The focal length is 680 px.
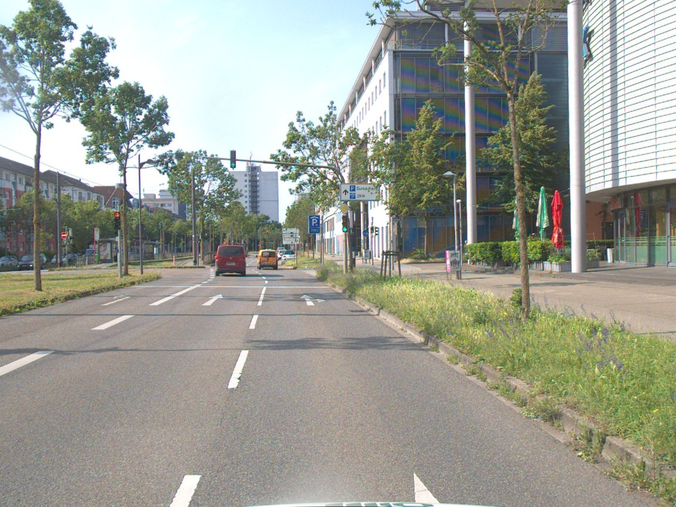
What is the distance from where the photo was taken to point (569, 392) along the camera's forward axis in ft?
20.9

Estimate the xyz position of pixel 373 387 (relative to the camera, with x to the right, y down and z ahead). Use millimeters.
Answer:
(410, 1477, 7910)

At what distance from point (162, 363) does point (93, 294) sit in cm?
1587

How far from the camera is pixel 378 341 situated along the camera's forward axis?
12.1 m

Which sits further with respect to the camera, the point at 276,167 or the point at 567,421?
the point at 276,167

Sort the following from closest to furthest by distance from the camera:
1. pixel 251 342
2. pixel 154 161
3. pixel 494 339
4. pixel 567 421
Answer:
pixel 567 421 < pixel 494 339 < pixel 251 342 < pixel 154 161

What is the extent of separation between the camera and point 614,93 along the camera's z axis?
29.2 meters

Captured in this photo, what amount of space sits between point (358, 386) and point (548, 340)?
280 cm

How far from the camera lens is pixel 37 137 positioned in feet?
75.3

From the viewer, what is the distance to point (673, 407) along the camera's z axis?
551 cm

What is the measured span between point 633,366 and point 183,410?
430 cm

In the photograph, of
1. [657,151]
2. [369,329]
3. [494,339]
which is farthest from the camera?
[657,151]

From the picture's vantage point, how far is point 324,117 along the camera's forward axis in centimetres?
3602

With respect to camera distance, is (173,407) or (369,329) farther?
(369,329)

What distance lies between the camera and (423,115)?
58288mm

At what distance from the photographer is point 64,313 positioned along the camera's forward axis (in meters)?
17.2

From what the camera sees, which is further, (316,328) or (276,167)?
(276,167)

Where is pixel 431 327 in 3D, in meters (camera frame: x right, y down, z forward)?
(1.62, 1.22, 11.81)

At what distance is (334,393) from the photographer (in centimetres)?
749

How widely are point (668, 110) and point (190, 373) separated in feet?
76.9

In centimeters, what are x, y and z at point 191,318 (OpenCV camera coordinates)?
(-342, 146, 1596)

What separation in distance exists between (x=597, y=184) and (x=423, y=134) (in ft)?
90.6

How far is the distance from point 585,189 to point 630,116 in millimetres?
3300
